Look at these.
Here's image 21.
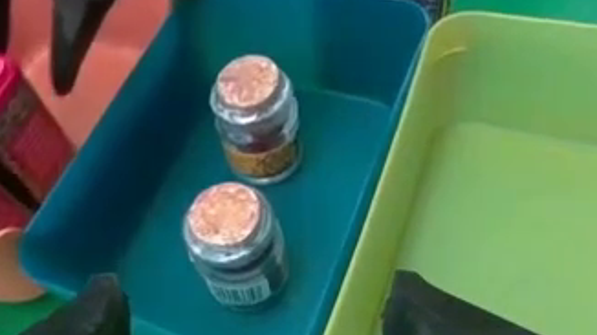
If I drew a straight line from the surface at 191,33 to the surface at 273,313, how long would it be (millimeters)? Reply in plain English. About 157 mm, straight-line.
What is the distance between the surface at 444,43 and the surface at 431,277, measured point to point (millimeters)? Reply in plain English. 109 mm
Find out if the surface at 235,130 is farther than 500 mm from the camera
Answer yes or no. no
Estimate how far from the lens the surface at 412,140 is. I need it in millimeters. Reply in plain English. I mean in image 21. Its depth is about 283 mm.
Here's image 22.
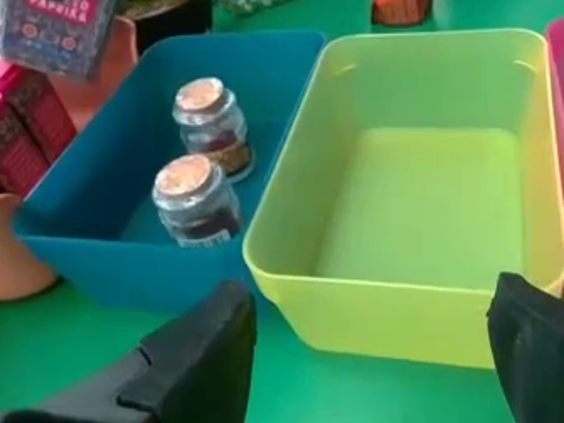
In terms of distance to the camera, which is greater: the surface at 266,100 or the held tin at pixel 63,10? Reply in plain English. My answer is the surface at 266,100.
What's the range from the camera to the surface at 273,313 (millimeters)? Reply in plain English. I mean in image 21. Looks like 286 mm.
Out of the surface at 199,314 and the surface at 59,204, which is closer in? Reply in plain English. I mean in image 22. The nearer one is the surface at 199,314.
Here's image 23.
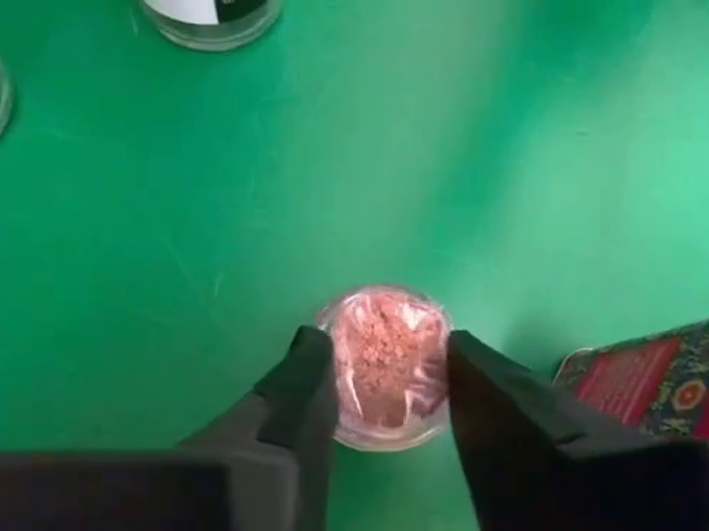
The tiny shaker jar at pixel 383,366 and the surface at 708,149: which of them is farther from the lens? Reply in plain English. The more distant is the surface at 708,149.
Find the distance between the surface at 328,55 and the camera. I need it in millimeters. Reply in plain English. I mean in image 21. It's 334 mm away.
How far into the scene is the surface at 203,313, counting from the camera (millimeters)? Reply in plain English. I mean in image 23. I'd estimate 154 mm.
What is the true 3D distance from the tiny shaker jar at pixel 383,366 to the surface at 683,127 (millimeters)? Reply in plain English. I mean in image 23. I'd say 172 mm.
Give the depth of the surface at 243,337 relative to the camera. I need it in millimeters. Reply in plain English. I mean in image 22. 92 mm, roughly.
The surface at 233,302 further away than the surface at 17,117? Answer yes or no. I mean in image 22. no
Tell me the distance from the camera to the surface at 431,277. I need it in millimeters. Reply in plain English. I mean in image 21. Looks like 289 mm.
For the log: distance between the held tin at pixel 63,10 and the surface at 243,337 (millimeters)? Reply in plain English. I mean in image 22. About 307 mm apart.
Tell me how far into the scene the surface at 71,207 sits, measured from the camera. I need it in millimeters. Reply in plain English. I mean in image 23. Depth: 161 mm.
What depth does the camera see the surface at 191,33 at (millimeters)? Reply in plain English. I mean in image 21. Depth: 326 mm.
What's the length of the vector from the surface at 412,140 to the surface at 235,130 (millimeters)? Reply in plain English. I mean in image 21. approx 82 mm
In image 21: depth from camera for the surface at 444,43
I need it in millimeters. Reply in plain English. It's 293 mm away.
